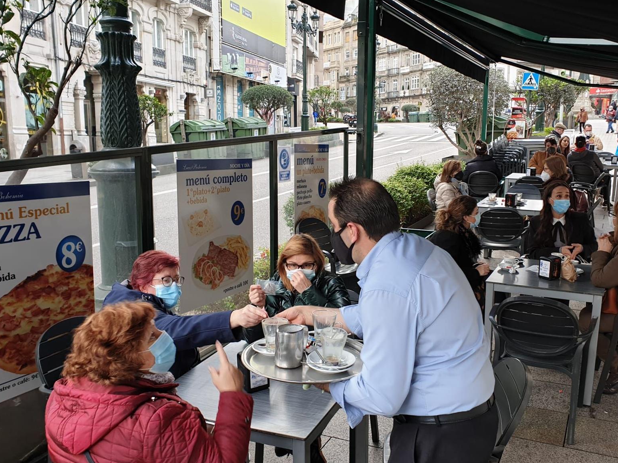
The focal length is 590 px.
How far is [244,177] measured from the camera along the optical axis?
429 cm

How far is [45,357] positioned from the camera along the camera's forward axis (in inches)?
102

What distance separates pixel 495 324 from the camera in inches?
143

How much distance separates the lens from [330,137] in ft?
18.7

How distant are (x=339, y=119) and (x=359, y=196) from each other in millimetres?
54555

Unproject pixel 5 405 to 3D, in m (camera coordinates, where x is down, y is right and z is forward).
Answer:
(0.85, -1.48, 2.95)

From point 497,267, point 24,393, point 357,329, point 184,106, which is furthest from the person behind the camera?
point 184,106

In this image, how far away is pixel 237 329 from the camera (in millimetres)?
2815

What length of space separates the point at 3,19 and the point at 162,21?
40319 millimetres

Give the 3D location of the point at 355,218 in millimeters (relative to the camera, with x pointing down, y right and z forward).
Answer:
(-41, 151, 1879)

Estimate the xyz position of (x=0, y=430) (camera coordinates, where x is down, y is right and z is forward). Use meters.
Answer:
(0.98, -1.51, 2.96)

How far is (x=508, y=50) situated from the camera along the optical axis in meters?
9.85

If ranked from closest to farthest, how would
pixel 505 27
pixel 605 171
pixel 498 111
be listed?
pixel 505 27 < pixel 605 171 < pixel 498 111

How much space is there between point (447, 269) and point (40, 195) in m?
2.00

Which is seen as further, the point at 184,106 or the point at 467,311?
the point at 184,106

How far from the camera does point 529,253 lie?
5.11m

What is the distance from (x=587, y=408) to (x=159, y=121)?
2910 cm

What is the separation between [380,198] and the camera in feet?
6.20

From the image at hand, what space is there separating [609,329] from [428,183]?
24.5ft

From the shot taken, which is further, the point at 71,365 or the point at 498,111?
the point at 498,111

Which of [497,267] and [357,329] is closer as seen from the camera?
[357,329]

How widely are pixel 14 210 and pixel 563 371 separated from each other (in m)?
3.15

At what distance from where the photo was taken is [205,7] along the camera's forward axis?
47.2 metres
